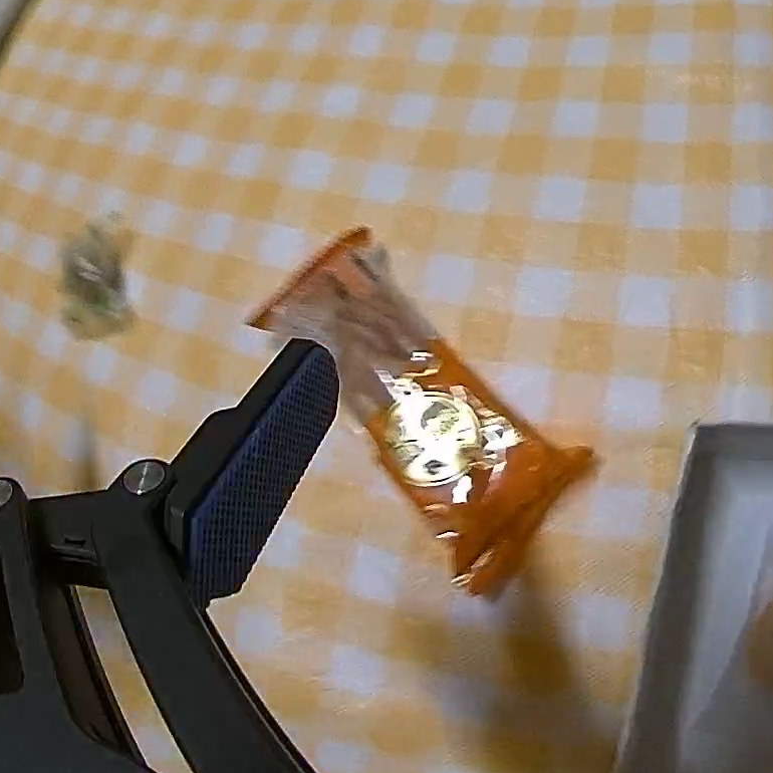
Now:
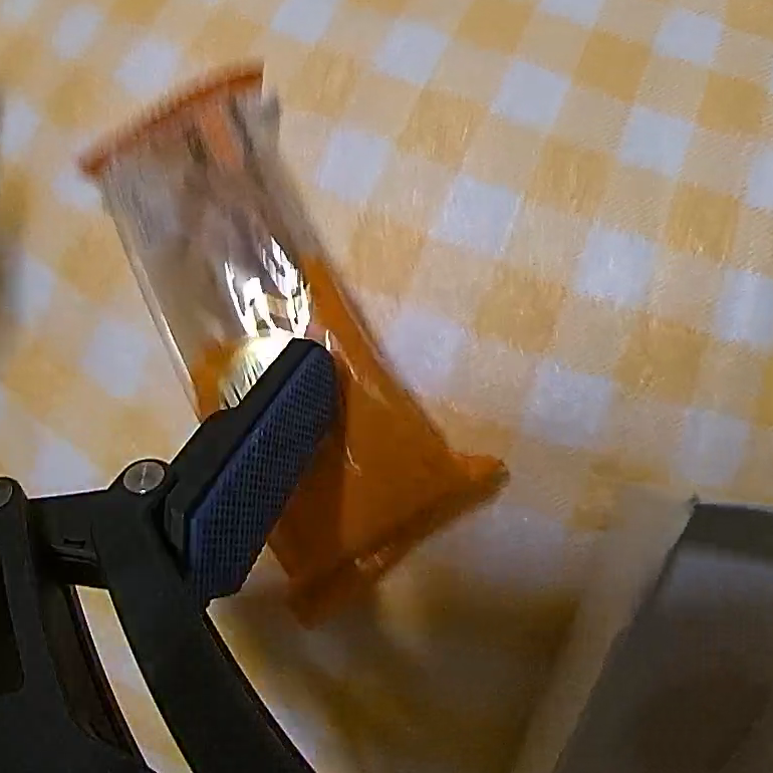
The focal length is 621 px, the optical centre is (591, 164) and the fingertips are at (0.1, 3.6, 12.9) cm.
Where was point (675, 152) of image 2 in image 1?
[672, 209]
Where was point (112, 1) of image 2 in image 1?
[236, 203]
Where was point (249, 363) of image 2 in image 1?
[405, 417]
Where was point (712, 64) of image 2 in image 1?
[686, 138]
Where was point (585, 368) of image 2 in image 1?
[640, 375]
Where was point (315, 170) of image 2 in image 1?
[423, 288]
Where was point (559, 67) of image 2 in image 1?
[576, 174]
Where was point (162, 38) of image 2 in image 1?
[285, 222]
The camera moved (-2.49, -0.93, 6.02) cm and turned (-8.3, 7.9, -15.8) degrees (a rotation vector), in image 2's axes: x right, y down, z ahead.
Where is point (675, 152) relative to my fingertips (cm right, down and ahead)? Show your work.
Same point in image 1: (672, 209)
Lens distortion: small
With the camera's turn undone = (672, 209) rotated by (8.3, -7.9, 15.8) degrees = (584, 128)
Disparity in x = 584 - 675 = -91 px
Pixels from centre = 584 - 591 = -7 px
Depth = (focal length * move right - pixels from centre * move ahead) / disparity = (621 * (-2.49) - (-7) * 6.02) / (-91) = (-1546.29 - (-42.14)) / (-91) = -1504.15 / (-91) = 16.5 cm
Right of the camera = (x - centre x) * depth / focal length = (675 - 591) * 16.5 / 621 = 2.2 cm
Down from the camera = (y - centre y) * depth / focal length = (152 - 164) * 16.5 / 621 = -0.3 cm
From the fingertips = (right, down, depth) - fingertips = (2.2, -0.3, 16.5) - (0.1, 3.6, 12.9) = (2.1, -3.9, 3.6) cm
Between the fingers? no
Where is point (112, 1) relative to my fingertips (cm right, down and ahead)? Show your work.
Same point in image 1: (236, 203)
Lens distortion: too large to triangulate
Depth by eye ~ 14.9 cm
Right of the camera ~ -15.3 cm
Down from the camera ~ -5.2 cm
From the fingertips = (right, down, depth) - fingertips = (-15.3, -5.2, 14.9) - (0.1, 3.6, 12.9) = (-15.4, -8.8, 2.0) cm
Between the fingers? no
